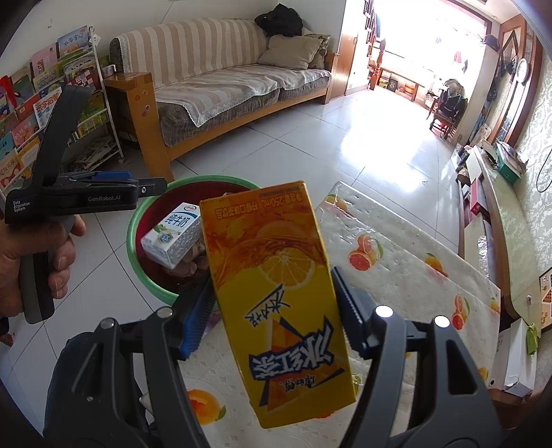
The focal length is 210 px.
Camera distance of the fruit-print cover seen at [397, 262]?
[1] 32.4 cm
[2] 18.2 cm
1
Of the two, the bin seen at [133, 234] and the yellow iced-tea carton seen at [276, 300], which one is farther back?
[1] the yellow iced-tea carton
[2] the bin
2
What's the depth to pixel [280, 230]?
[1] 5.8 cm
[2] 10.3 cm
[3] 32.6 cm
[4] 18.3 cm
2
